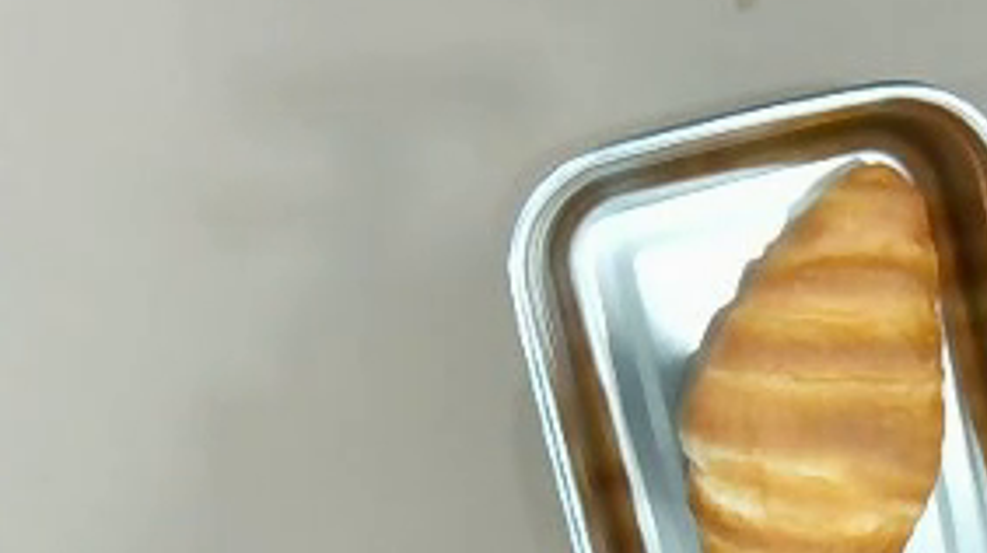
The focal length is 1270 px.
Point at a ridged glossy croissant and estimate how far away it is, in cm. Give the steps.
Pixel: (813, 397)
Endpoints: (684, 425), (943, 425)
Span in the image = 943 − 684 = 259 px
True span ≈ 6.8 cm
Distance = focal length × true span / span in the image = 1270 × 6.8 / 259 = 33.3 cm
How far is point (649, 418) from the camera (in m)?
0.362
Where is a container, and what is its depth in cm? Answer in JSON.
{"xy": [642, 232], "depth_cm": 35.5}
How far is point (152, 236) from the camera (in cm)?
35.6
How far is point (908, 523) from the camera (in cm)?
33.1
